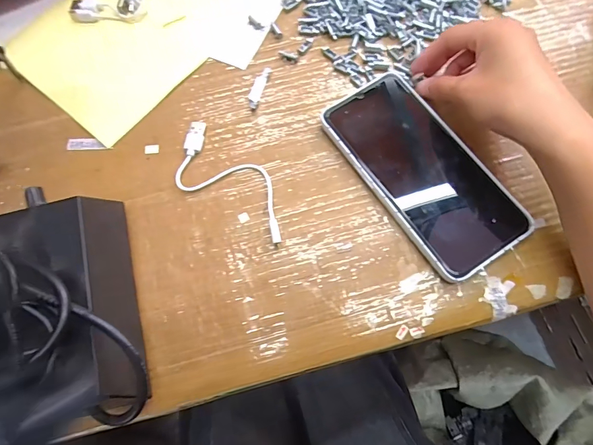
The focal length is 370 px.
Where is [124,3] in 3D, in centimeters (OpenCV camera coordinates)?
(-15.9, -20.3, 34.3)

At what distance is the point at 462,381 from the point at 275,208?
1.785 ft

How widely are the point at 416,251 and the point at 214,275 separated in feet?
0.484

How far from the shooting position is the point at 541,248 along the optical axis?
27.5 centimetres

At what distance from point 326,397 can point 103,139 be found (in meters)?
0.320

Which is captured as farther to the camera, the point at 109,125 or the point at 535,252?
the point at 109,125

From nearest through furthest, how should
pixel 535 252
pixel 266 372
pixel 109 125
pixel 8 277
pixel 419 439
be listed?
pixel 8 277 < pixel 266 372 < pixel 535 252 < pixel 109 125 < pixel 419 439

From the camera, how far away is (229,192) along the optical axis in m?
0.291

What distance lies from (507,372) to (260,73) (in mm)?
626

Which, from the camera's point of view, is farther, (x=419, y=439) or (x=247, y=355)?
(x=419, y=439)

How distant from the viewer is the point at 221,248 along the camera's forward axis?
276mm

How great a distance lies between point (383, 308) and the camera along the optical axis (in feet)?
0.856

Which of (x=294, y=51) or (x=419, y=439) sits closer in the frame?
(x=294, y=51)

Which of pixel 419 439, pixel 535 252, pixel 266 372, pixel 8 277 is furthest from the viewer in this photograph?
pixel 419 439

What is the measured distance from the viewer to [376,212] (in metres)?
0.284

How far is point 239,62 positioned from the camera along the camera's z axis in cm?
33.2

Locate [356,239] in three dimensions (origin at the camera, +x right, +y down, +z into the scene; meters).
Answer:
(0.044, 0.012, 0.276)

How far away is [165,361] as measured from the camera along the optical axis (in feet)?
0.824

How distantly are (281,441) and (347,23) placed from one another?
1.367 feet

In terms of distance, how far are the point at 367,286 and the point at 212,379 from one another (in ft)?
0.405

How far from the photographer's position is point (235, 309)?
0.262 metres

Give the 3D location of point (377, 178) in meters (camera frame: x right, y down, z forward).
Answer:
(0.060, -0.033, 0.280)

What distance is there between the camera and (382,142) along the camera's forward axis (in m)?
0.290
